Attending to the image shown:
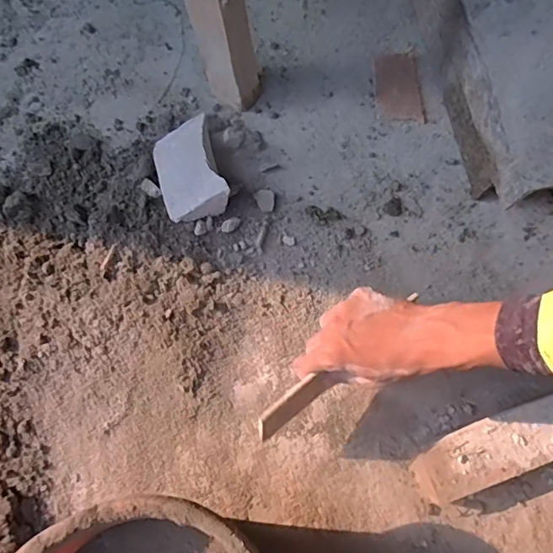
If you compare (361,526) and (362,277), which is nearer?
(361,526)

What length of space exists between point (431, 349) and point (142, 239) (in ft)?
1.216

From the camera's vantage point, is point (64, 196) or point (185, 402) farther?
point (64, 196)

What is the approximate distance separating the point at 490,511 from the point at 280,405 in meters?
0.286

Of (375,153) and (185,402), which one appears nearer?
(185,402)

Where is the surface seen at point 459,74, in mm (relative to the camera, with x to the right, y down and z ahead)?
(227, -252, 617)

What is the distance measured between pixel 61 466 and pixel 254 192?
0.391 metres

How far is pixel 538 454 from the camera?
0.518 meters

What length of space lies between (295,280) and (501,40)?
364 millimetres

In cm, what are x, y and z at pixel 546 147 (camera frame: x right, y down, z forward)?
(29.2, -14.0, 53.6)

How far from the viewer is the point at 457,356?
0.385 meters

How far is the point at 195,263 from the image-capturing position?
60.0 cm

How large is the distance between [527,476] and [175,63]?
2.246ft

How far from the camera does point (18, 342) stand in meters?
0.586

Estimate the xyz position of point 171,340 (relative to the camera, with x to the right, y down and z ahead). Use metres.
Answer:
(-0.123, 0.074, 0.580)

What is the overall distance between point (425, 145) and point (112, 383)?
1.636 ft

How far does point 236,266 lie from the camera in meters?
0.606

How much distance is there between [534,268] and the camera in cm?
61.8

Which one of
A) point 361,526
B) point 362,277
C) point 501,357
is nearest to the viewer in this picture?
point 501,357

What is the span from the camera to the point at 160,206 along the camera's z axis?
24.47 inches

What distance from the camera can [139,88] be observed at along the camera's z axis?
2.250ft

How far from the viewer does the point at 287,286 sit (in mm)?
604

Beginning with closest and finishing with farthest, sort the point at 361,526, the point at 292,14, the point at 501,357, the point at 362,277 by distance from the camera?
the point at 501,357, the point at 361,526, the point at 362,277, the point at 292,14
